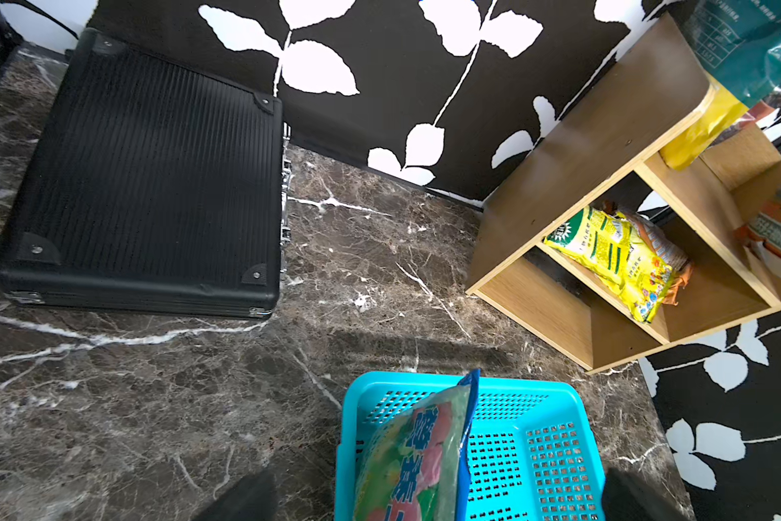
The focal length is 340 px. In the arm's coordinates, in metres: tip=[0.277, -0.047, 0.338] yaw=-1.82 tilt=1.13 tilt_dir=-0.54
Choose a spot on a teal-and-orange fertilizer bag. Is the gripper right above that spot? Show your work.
Teal-and-orange fertilizer bag: at (414, 475)
Going straight down, the gripper lands at: (265, 520)
Offset right in the picture: about 0.053 m
Offset up in the picture: about 0.019 m
Picture right, in the arm's axes = (cos(yaw), sin(yaw)) = (cos(-1.82), sin(-1.82)) = (-0.247, -0.969)
Picture up, in the arm's axes = (-sin(yaw), cos(yaw)) = (0.969, -0.247)
Move = offset right * picture right + offset up * picture up = 0.053 * (-0.247, -0.969) + 0.019 * (0.969, -0.247) = (0.005, -0.056) m
Goal = tip + move = (0.277, -0.047) + (0.005, -0.056) = (0.282, -0.103) m
Length of the move = sqrt(0.005^2 + (-0.056)^2) = 0.056 m
Lined up (within 0.02 m)? 0.056 >= 0.02, so no
